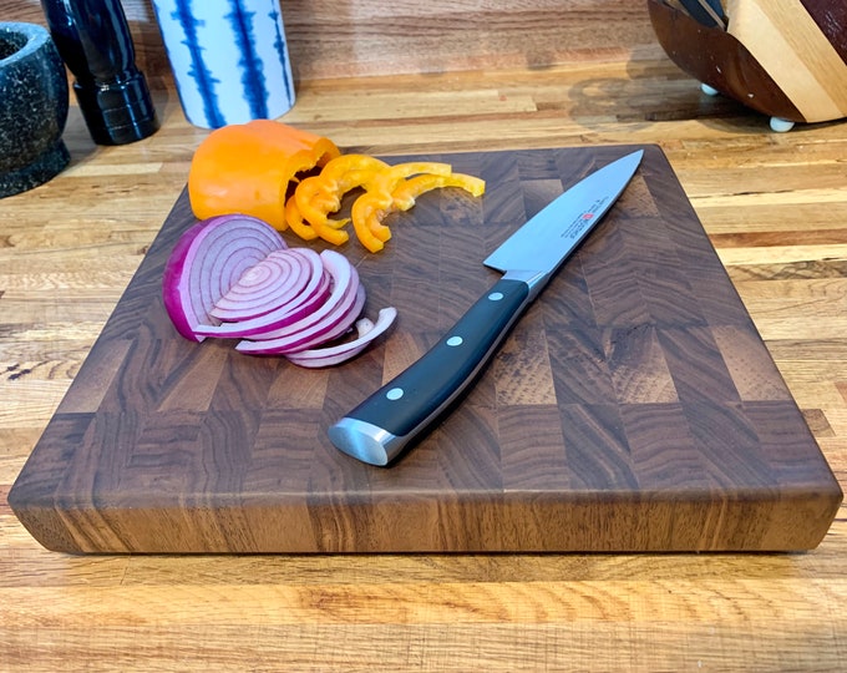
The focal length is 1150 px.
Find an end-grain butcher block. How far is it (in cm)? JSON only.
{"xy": [507, 458], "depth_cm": 50.7}
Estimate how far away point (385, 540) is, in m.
0.512
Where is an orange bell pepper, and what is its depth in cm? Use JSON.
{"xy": [253, 168], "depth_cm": 65.3}
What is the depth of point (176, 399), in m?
0.550
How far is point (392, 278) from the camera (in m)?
0.620
